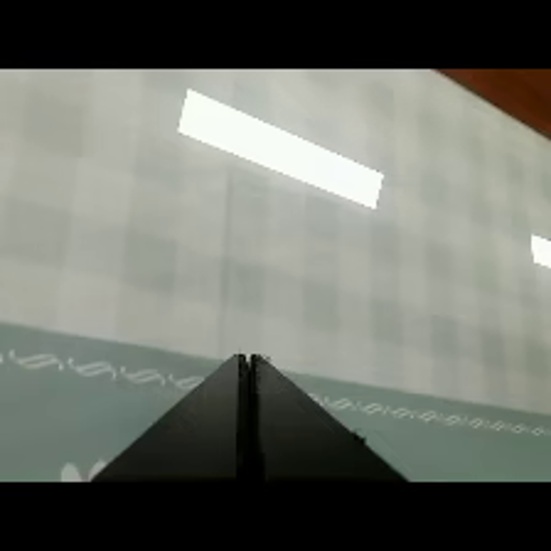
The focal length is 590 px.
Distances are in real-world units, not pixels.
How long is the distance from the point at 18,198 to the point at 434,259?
39.1cm

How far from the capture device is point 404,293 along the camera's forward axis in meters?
0.55

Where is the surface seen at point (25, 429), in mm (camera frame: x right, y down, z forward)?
(-131, 82, 334)

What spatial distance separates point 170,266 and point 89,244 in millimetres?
59

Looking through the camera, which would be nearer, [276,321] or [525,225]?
[276,321]

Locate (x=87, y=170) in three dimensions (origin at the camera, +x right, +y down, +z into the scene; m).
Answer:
(-0.113, -0.076, 0.394)

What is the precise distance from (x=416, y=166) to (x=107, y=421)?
0.41 metres

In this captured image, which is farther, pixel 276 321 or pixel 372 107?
pixel 372 107

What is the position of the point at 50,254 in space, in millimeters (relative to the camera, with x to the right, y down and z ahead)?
(-128, -19, 366)

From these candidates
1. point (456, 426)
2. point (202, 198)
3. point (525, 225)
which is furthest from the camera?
point (525, 225)

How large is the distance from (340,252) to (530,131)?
0.41m

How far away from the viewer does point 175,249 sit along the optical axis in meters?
0.42

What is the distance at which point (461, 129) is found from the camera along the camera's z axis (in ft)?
2.18

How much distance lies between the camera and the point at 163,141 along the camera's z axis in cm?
43.4

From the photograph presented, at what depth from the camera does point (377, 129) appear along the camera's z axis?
22.92 inches

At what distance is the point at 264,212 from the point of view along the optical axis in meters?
0.47

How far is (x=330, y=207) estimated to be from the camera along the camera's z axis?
1.699 ft

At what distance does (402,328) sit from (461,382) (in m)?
0.09

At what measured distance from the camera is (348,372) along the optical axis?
48.4 cm

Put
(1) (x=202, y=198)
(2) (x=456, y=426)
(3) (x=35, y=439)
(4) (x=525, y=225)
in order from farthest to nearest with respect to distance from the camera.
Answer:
1. (4) (x=525, y=225)
2. (2) (x=456, y=426)
3. (1) (x=202, y=198)
4. (3) (x=35, y=439)

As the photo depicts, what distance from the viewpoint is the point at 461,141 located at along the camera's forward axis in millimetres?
659

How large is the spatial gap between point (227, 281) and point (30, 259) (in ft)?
0.46

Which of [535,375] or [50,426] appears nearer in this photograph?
[50,426]
